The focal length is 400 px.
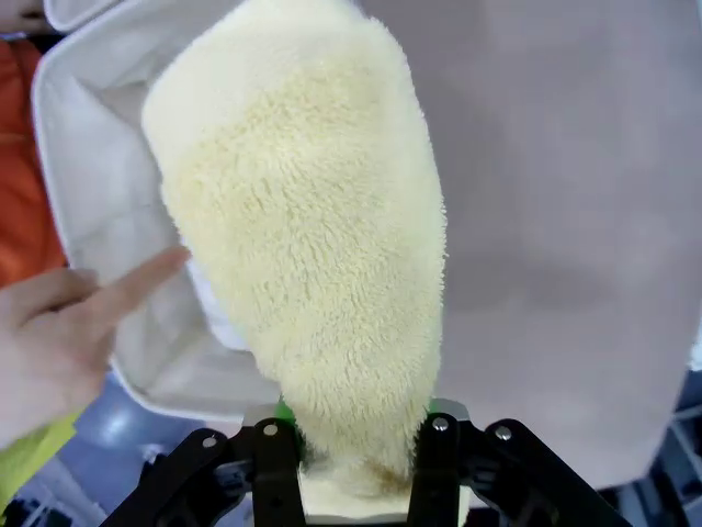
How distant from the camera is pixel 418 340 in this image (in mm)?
107

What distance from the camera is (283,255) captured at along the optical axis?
0.324ft

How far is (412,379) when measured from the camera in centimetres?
10.8

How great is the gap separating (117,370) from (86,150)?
176mm

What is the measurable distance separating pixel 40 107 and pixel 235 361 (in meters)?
0.263

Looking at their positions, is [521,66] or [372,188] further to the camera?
[521,66]

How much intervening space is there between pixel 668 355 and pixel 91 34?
0.592 metres

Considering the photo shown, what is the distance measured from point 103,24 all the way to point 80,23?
32 mm

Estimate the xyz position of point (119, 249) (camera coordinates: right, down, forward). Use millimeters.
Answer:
(-192, -17, 292)

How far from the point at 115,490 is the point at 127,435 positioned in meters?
0.850

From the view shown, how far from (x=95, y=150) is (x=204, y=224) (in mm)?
247

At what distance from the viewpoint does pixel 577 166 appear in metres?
0.285

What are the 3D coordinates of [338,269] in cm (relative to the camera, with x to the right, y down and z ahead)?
(-0.3, 0.0, 10.0)

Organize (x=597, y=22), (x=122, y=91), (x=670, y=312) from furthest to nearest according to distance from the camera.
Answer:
(x=670, y=312), (x=122, y=91), (x=597, y=22)

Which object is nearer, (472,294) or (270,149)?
(270,149)

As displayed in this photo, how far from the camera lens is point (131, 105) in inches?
11.45

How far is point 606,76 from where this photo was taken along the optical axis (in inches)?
9.89

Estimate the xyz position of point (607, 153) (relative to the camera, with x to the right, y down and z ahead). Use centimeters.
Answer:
(21.5, -9.8, 27.5)

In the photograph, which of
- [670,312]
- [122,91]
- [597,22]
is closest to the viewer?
[597,22]

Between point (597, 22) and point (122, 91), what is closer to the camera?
point (597, 22)

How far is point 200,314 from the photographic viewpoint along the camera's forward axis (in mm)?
384

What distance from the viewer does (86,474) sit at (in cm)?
231.0

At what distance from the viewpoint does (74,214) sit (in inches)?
9.72
